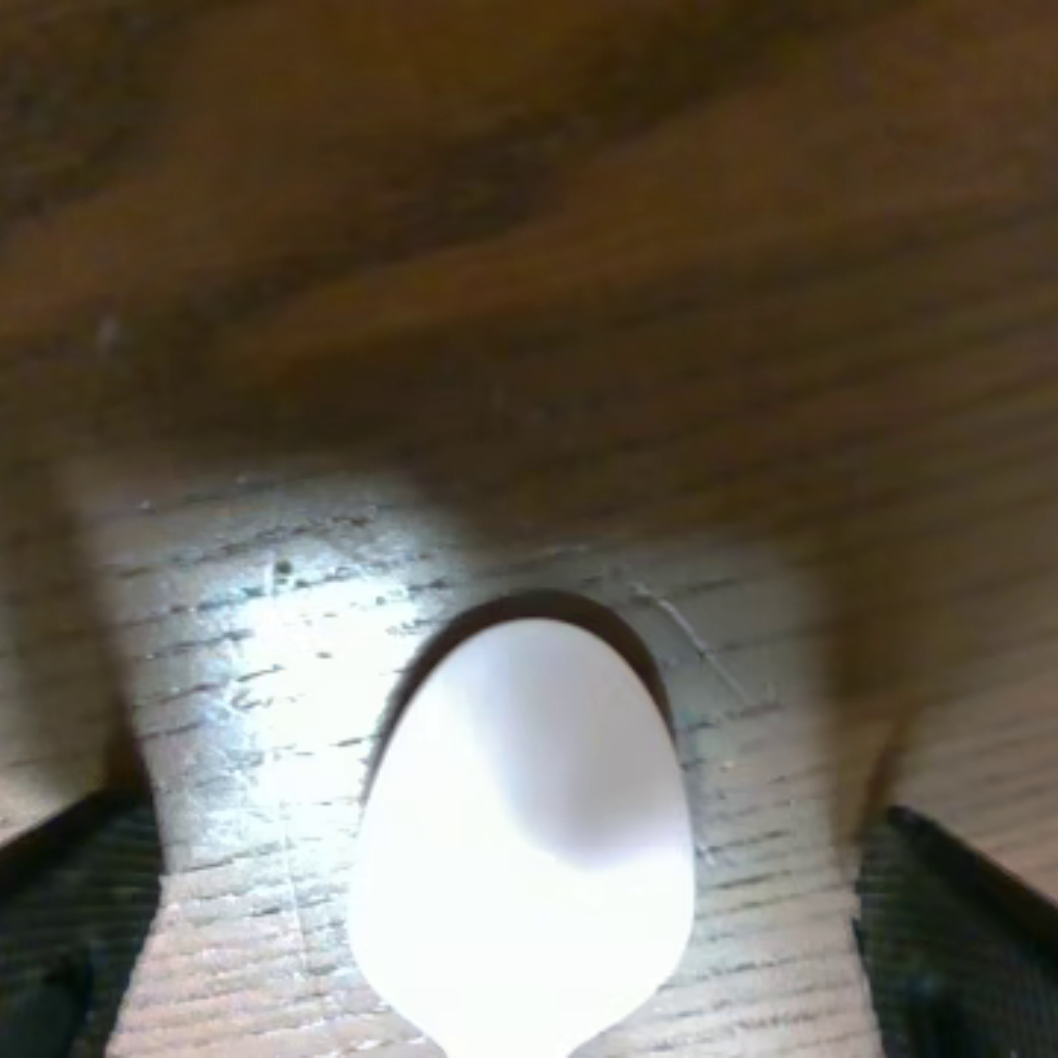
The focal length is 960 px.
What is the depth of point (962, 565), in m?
0.086
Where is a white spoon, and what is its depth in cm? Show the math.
Pixel: (518, 927)
Edges: (360, 839), (692, 839)
Apparent size = 692 − 360 = 332 px
Physical size ≈ 3.2 cm
Distance = focal length × physical size ÷ apparent size = 960 × 3.2 ÷ 332 = 9.3 cm
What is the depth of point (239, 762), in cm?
9.4
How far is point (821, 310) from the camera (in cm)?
7.5
